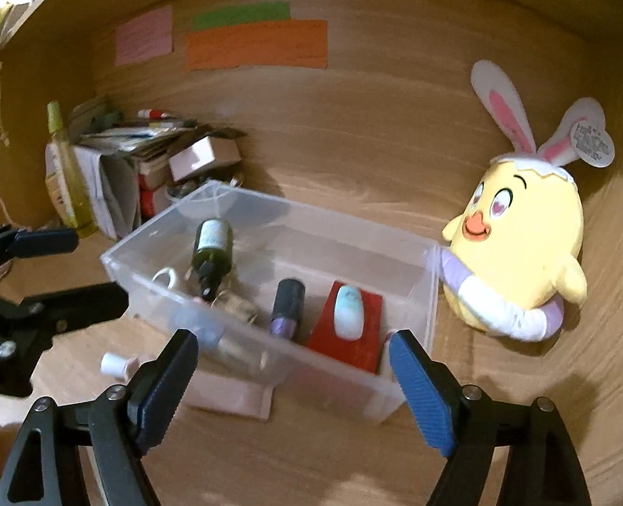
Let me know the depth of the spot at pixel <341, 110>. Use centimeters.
About 31.5cm.

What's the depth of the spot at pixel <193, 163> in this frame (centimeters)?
About 33.0cm.

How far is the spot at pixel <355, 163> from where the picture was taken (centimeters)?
About 34.9cm.

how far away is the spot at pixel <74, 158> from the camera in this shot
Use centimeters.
About 28.2cm.

